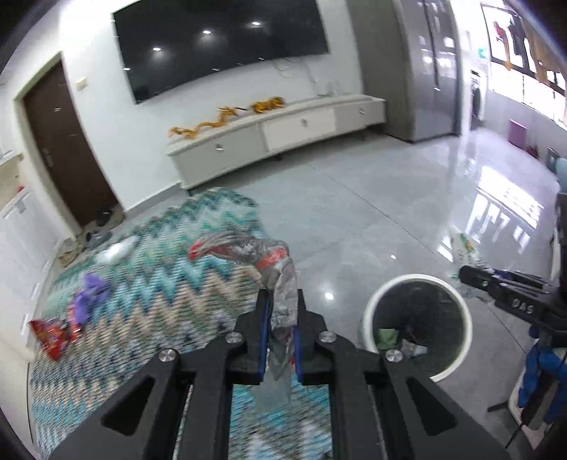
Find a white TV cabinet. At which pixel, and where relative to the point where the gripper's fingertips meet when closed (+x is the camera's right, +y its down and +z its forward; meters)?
(283,134), offset (0.025, -0.776, 1.296)

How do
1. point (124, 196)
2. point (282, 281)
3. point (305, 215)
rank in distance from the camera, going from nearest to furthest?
point (282, 281)
point (305, 215)
point (124, 196)

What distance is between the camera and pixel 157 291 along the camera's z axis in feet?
0.847

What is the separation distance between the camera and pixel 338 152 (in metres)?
1.594

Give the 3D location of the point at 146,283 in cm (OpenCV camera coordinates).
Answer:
(-19.6, 6.6, 27.3)

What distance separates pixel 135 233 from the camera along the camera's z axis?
1.270 feet

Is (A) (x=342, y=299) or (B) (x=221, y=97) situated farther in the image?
(B) (x=221, y=97)

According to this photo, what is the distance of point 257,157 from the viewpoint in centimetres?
145.0

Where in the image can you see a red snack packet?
[49, 332]

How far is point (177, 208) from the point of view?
0.415 metres

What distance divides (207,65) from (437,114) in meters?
2.050

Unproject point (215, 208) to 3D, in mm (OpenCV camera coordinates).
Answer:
(-115, -55, 375)

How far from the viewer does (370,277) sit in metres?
0.753

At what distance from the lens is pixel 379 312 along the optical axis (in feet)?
1.421

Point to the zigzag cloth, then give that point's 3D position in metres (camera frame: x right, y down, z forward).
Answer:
[160, 282], at (-0.168, 0.062, 0.268)

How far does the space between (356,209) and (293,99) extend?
114.0 centimetres

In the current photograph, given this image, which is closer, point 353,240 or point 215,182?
point 353,240

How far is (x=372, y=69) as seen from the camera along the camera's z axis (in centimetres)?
141.1

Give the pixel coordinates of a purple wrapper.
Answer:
(88, 293)

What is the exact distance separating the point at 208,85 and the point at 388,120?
158.5 cm

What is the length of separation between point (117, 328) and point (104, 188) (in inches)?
91.89
